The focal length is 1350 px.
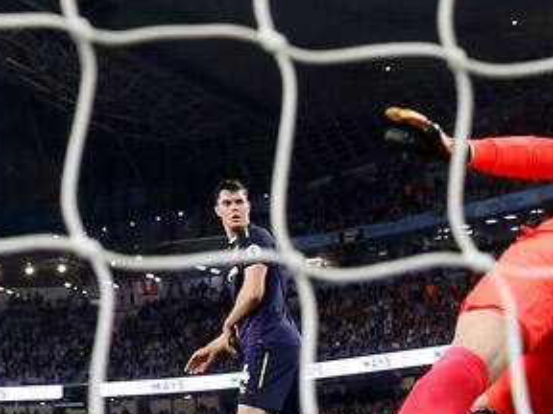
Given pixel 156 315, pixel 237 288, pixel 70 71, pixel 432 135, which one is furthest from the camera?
pixel 156 315

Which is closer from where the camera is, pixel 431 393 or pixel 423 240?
pixel 431 393

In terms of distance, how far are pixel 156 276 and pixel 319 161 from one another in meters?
6.96

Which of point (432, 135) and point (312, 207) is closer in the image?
point (432, 135)

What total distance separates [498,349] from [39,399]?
110 ft

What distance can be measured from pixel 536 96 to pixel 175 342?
38.8 ft

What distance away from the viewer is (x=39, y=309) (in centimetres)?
4076

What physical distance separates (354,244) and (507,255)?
31561mm

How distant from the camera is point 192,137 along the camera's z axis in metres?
37.7

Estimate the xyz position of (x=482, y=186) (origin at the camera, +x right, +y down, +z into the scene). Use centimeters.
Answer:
(512, -50, 3375)

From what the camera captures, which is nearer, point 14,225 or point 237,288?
point 237,288

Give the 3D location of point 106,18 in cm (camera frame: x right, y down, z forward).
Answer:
(-393, -436, 3101)

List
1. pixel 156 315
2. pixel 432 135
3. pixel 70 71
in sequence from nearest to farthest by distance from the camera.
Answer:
pixel 432 135 → pixel 70 71 → pixel 156 315

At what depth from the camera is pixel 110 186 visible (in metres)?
42.7

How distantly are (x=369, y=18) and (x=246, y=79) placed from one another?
5.53 meters

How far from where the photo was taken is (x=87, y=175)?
144ft

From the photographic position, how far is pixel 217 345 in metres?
6.76

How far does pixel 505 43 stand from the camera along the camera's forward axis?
3124 cm

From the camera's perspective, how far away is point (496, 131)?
33194mm

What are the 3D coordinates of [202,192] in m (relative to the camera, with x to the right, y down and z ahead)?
(-2.20, -0.43, 40.01)

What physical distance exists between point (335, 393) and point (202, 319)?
454 centimetres

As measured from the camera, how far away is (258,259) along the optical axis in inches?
103

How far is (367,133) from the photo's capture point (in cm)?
3709
